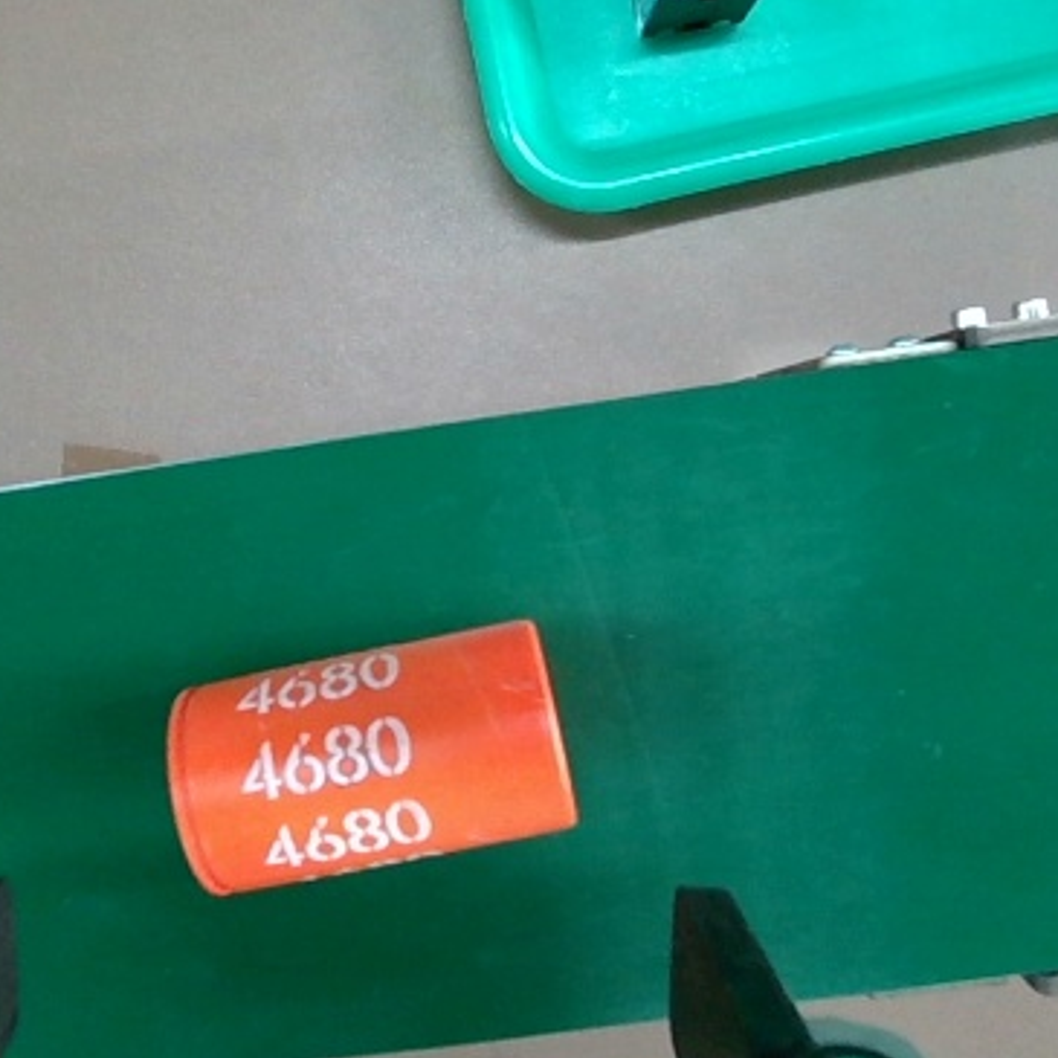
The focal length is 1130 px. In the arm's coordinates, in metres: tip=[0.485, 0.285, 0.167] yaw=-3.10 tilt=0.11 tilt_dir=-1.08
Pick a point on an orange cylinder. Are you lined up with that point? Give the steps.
Orange cylinder: pixel (378, 757)
Spot straight below the gripper: (373, 846)
Gap right in the picture ≈ 0.002 m
Gap up in the picture ≈ 0.016 m
Picture right, in the arm's axes = (cos(yaw), sin(yaw)) = (cos(-3.10), sin(-3.10)) = (-0.999, -0.042)
Picture up, in the arm's axes = (-sin(yaw), cos(yaw)) = (0.042, -0.999)
Move = gap right · picture right + gap up · picture up = 0.002 · (-0.999, -0.042) + 0.016 · (0.042, -0.999) = (-0.001, -0.016) m
Target = tip + move = (0.485, 0.285) + (-0.001, -0.016) = (0.484, 0.269) m
Distance to move = √((-0.001)² + (-0.016)²) = 0.016 m
Lined up (within 0.02 m)? 0.016 < 0.02, so yes
